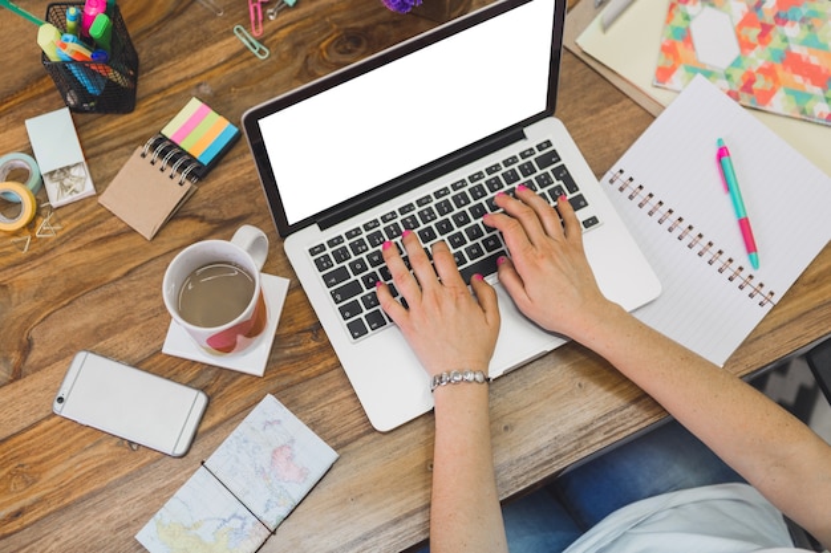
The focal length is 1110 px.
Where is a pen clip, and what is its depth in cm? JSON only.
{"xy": [721, 165], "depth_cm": 110.2}
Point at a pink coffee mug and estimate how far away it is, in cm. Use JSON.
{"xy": [222, 253], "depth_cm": 99.9}
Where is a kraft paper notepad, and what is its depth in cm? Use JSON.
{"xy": [169, 167], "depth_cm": 109.3}
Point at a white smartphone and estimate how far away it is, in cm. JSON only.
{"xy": [130, 403], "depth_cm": 103.0}
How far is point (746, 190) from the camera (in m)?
1.103
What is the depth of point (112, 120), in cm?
112.0
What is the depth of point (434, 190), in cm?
108.1
